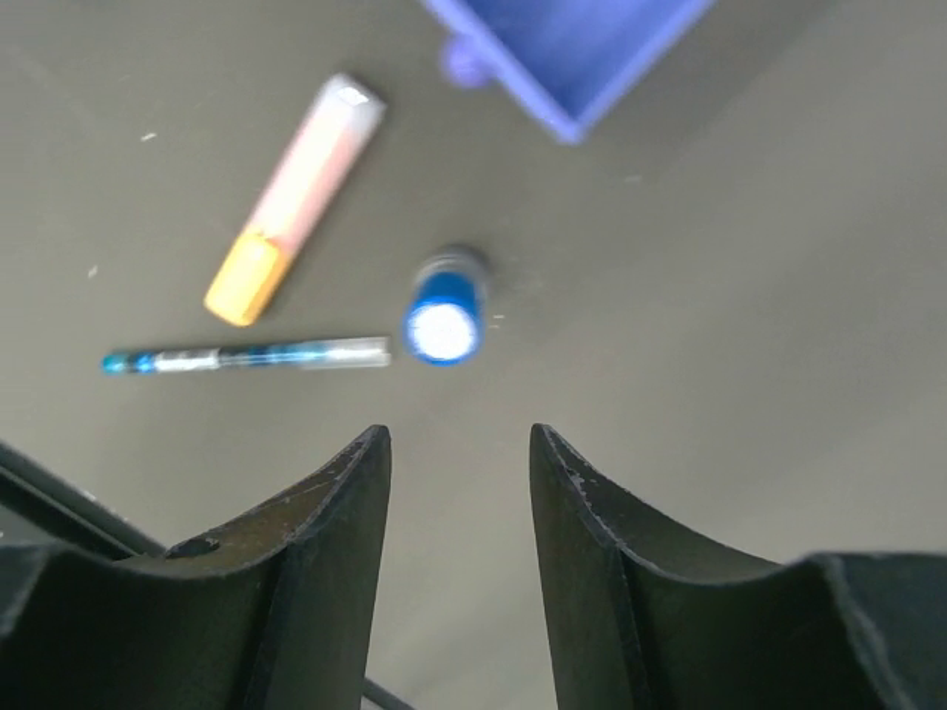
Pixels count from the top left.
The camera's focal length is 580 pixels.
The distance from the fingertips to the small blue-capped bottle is 2.6 inches.
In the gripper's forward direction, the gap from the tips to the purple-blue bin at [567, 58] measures 5.9 inches.
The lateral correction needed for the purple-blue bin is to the right.
